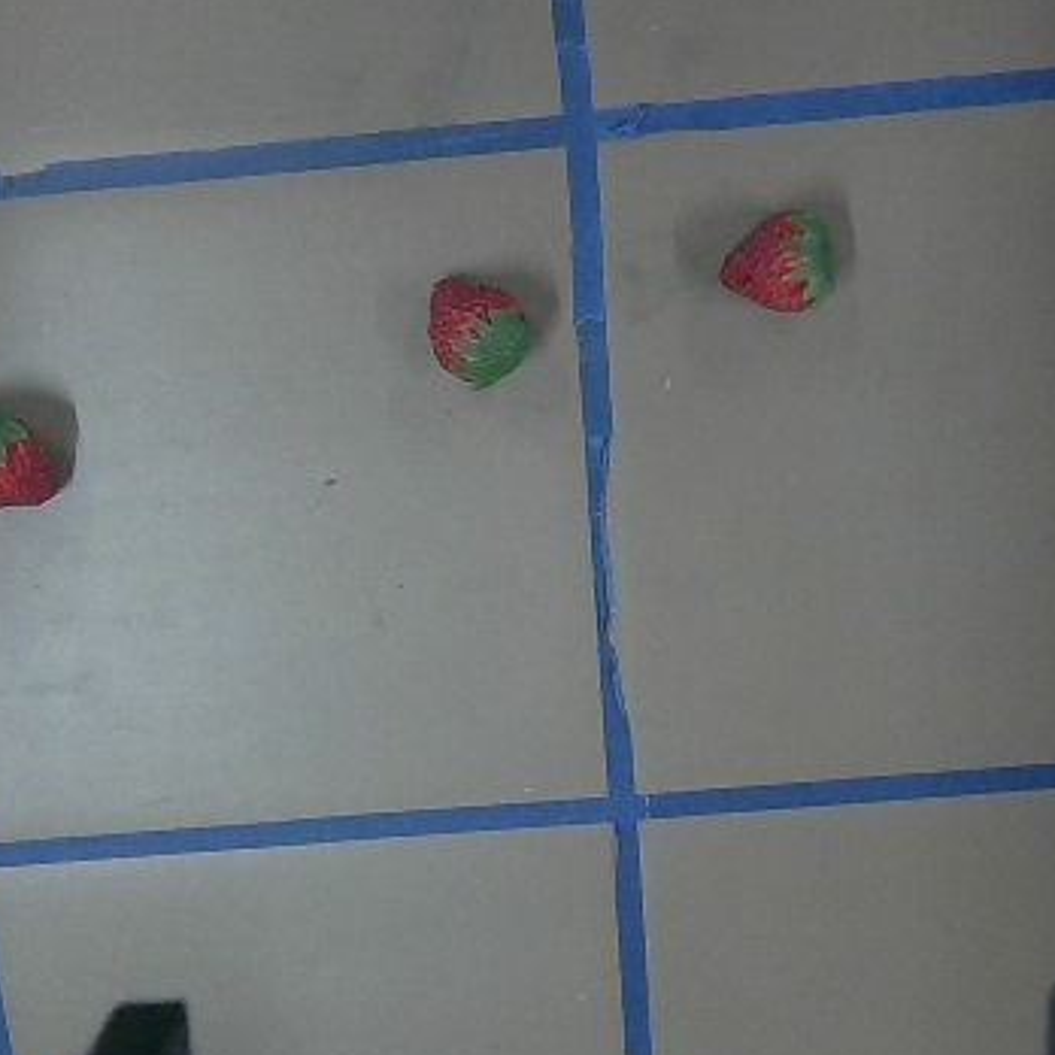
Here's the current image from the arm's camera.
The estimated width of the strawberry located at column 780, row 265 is 3.4 cm.
